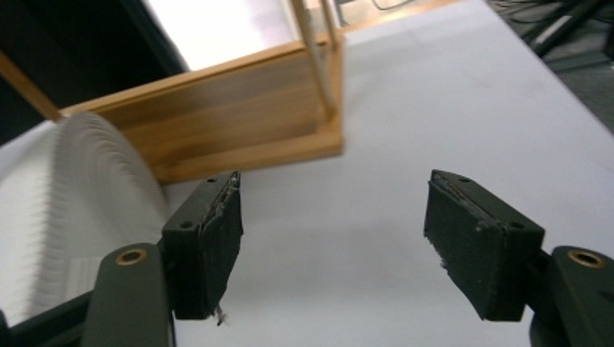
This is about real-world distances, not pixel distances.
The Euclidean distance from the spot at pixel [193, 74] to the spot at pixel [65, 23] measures 1438 mm.
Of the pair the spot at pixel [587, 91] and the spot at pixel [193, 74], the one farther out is the spot at pixel [587, 91].
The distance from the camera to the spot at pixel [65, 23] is 1424 mm.
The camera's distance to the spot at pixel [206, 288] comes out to 72 mm.
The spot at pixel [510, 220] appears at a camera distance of 69 mm.
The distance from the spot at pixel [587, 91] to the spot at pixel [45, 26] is 2163 mm.
